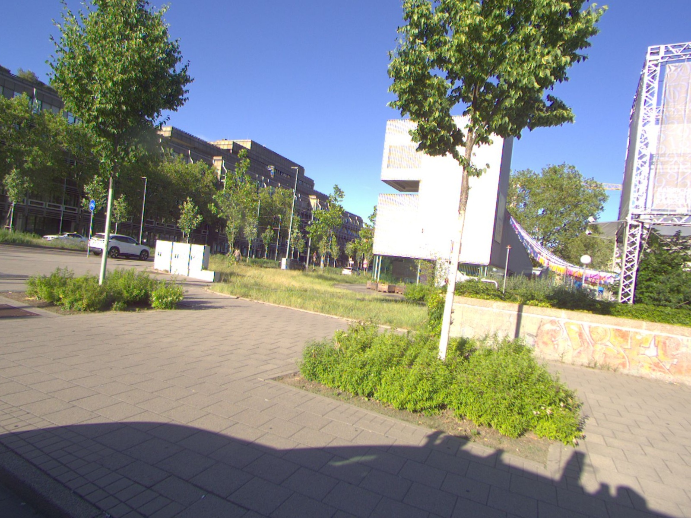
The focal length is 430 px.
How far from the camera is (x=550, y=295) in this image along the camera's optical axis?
48.9 feet

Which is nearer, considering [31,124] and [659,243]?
[659,243]

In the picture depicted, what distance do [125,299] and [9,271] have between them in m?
7.36

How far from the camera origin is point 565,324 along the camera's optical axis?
26.2 ft

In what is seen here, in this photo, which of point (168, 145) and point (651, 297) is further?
point (651, 297)

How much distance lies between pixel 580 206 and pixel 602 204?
12.8 meters

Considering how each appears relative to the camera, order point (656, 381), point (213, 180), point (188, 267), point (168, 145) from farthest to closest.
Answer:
point (213, 180), point (188, 267), point (168, 145), point (656, 381)

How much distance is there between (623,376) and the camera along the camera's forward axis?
739cm

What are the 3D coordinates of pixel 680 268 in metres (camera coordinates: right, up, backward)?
(10.51, -0.30, -13.68)

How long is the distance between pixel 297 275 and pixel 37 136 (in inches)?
1660

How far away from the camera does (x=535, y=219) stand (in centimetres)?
6758

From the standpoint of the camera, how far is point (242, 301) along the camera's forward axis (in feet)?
37.0

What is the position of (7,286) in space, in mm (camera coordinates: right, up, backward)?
(-7546, -590, -9285)

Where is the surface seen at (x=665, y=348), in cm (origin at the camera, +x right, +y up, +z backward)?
(539, -146, -732)

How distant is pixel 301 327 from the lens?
8.34 metres

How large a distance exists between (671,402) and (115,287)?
953cm

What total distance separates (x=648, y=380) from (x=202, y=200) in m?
78.1

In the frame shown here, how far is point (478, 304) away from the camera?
879 cm

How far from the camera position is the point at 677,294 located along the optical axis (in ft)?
44.1

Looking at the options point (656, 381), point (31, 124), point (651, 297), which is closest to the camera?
point (656, 381)

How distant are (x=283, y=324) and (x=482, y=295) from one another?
16.1 feet

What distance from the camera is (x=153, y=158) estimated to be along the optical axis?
9000mm

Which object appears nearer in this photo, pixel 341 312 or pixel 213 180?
pixel 341 312
